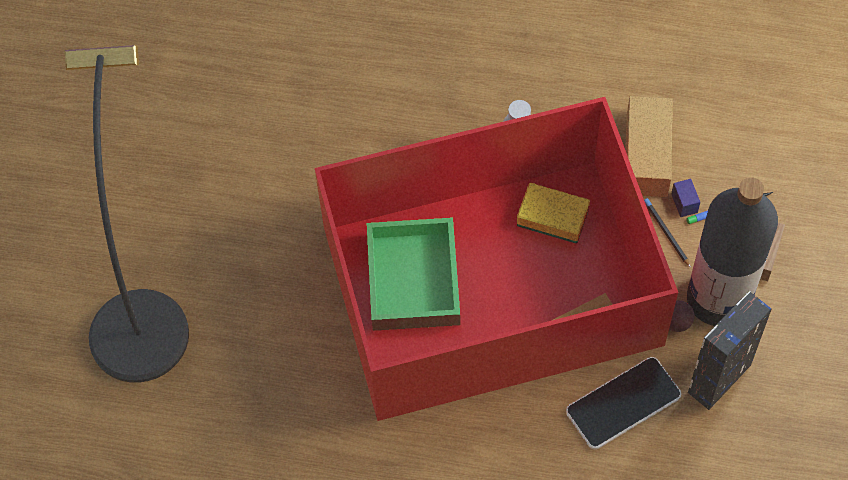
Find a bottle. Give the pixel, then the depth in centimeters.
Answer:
(731, 250), 218.8 centimeters

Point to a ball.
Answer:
[682, 317]

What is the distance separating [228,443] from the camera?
2.326 meters

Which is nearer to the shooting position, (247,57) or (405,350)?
(405,350)

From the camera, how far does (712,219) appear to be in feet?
7.184

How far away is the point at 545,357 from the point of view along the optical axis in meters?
2.297

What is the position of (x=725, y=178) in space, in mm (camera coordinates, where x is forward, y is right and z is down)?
(2489, 425, -87)

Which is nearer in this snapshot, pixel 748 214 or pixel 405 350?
pixel 748 214

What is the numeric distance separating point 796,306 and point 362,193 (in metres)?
0.609

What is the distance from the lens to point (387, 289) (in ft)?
7.927

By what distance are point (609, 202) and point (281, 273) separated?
46.8 centimetres

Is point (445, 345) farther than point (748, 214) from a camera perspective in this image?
Yes

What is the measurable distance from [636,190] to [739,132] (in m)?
0.304

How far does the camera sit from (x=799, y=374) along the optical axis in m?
2.352

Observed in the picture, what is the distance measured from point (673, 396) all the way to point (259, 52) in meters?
0.796

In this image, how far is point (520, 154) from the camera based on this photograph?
2.422 metres

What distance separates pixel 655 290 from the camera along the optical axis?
2.322 meters

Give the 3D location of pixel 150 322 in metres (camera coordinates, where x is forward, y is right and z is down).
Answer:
(2.389, -0.370, 0.112)

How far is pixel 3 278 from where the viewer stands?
2.444 metres
